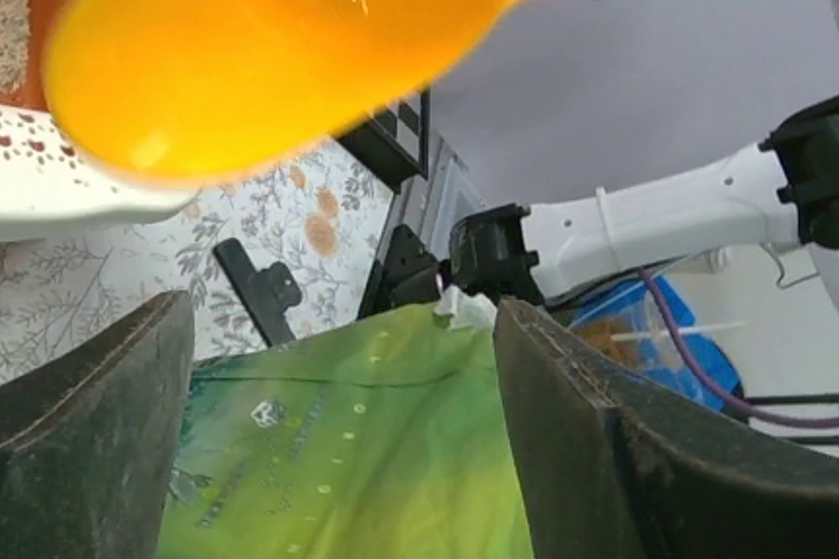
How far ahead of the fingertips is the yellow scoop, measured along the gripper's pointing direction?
Approx. 0.051 meters.
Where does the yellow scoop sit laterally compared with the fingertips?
0.022 meters left, approximately.
